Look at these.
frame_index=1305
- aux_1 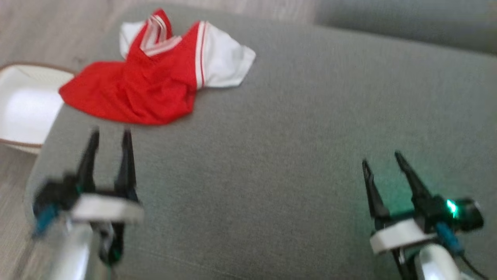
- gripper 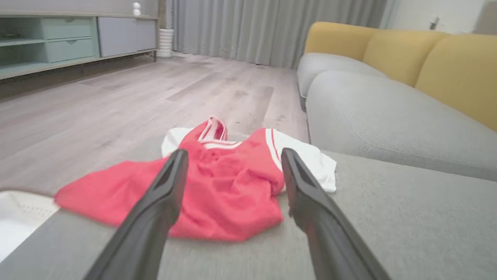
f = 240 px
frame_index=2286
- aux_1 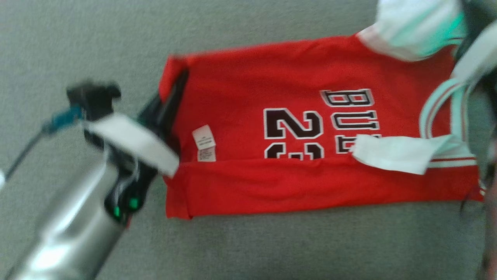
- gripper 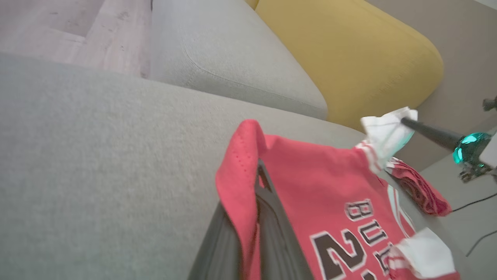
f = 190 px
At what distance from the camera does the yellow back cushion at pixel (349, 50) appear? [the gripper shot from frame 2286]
70.2 cm
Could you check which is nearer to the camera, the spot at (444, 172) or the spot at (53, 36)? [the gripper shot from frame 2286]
the spot at (53, 36)
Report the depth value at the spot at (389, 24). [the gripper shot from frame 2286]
61.9 cm
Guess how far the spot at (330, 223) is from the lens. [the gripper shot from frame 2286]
21.3 cm
